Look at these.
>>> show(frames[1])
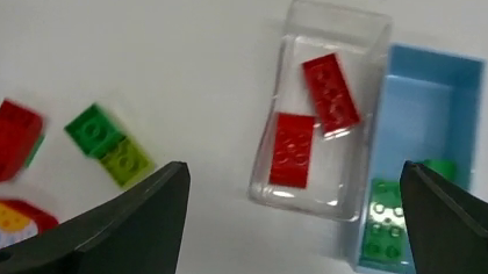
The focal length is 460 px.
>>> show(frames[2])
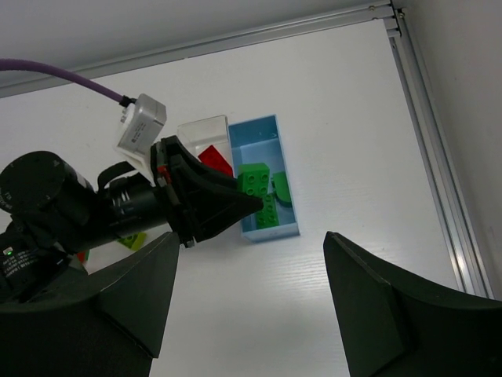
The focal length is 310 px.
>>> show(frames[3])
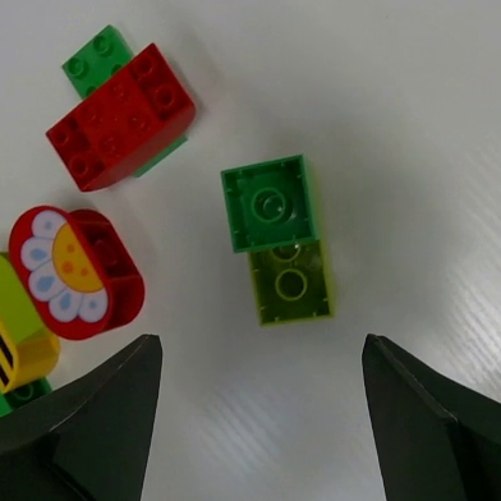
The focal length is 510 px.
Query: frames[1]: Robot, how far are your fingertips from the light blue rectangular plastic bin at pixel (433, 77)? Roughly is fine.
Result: Approx. 277 mm
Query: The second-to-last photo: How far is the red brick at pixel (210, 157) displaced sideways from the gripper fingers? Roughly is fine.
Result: Left 68 mm
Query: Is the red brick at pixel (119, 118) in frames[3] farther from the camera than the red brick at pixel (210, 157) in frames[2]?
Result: No
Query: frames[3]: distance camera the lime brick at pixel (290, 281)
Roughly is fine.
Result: Approx. 207 mm
